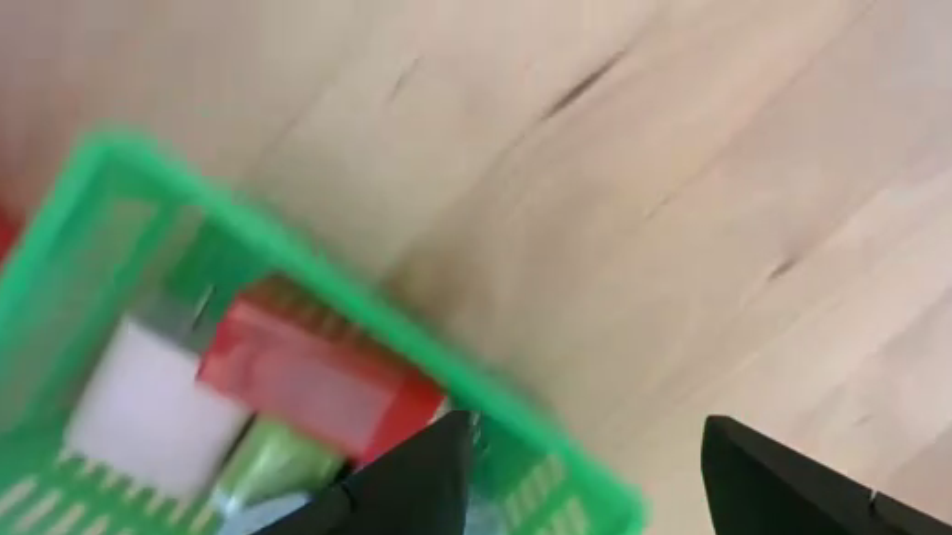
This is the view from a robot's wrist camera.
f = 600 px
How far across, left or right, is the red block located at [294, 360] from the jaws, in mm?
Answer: left 67 mm
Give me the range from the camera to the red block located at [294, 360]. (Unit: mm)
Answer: 142 mm
